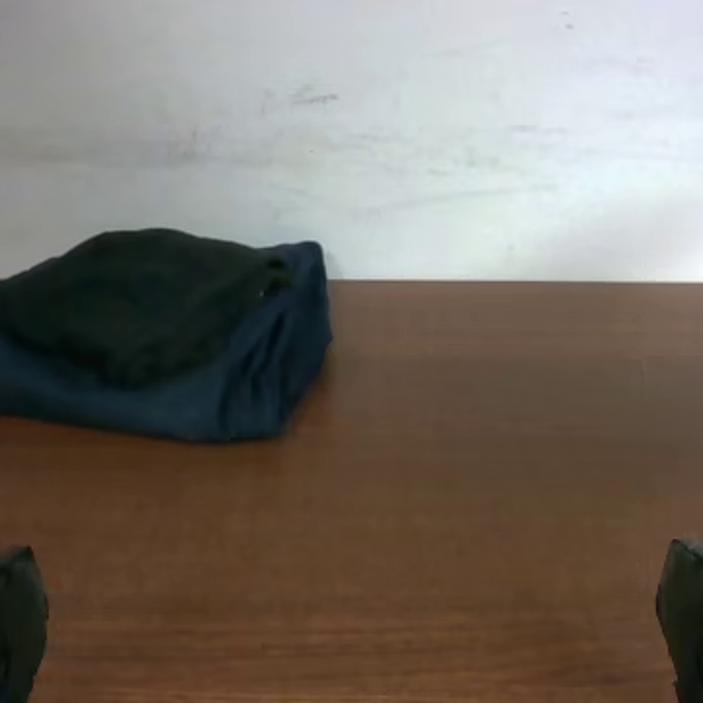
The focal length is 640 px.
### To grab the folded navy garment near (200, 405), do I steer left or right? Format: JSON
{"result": "left"}

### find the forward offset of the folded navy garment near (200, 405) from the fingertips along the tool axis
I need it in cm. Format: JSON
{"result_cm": 26.4}

